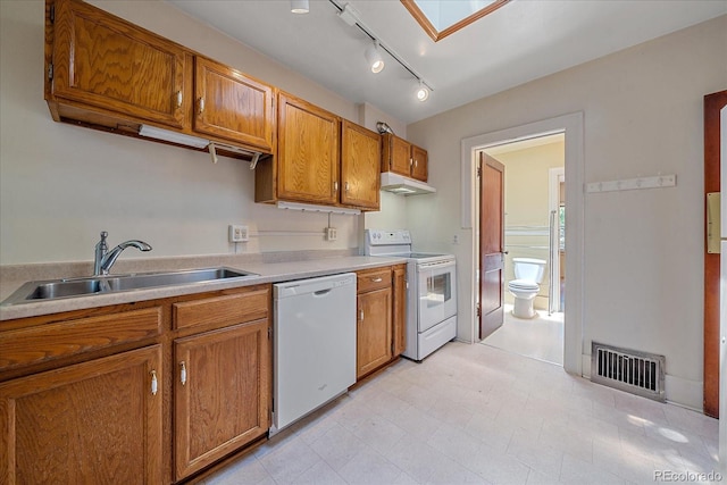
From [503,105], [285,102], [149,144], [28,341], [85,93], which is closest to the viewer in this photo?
[28,341]

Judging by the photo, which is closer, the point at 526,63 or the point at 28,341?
the point at 28,341

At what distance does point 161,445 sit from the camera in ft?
3.51

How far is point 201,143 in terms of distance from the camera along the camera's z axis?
1.55 metres

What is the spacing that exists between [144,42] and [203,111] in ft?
1.14

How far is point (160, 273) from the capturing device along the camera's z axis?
1.48 m

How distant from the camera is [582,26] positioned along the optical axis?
1704mm

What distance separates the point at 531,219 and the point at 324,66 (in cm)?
357

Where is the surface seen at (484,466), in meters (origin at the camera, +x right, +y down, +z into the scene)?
(0.58, 1.08, 1.28)

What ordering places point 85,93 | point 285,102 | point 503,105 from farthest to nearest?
point 503,105 > point 285,102 > point 85,93

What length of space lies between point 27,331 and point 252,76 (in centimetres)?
171

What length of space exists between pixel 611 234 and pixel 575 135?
814mm

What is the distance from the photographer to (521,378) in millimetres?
2062

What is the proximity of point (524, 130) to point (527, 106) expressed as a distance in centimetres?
21

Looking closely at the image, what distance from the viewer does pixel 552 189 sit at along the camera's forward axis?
378cm

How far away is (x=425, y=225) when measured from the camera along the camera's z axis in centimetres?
305

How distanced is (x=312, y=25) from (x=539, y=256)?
13.1 feet

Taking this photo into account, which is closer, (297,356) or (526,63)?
(297,356)

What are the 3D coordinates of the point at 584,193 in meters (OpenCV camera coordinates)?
(1.72, -0.38, 2.06)

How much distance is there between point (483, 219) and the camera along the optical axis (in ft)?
9.16

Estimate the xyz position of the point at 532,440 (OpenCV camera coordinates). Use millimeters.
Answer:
(915, 1072, 1438)

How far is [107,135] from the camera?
1.39 m

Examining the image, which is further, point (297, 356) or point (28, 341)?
point (297, 356)
